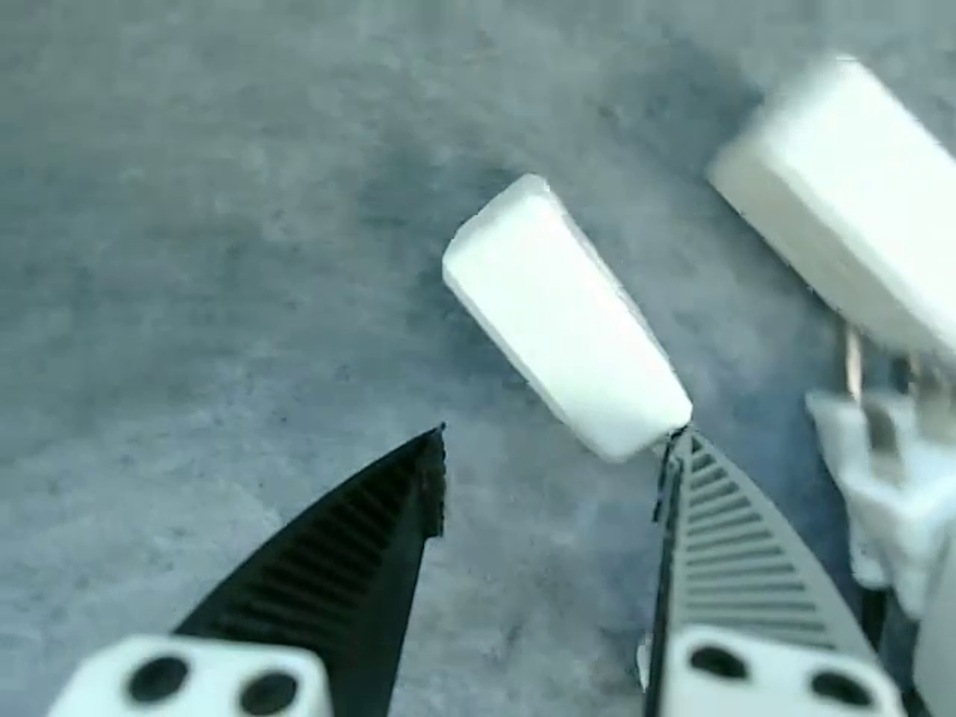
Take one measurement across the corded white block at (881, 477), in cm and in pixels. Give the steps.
Actual span ~ 4.1 cm
Endpoints: (881, 395), (881, 586)
Apparent span = 586 - 395 = 191 px
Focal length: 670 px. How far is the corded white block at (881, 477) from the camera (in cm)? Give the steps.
Distance = focal length * actual span / apparent span = 670 * 4.1 / 191 = 14.4 cm
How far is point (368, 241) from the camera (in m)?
0.140
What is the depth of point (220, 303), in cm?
14.4
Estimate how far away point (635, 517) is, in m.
0.150
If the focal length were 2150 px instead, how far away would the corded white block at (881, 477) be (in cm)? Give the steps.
Distance = focal length * actual span / apparent span = 2150 * 4.1 / 191 = 46.2 cm
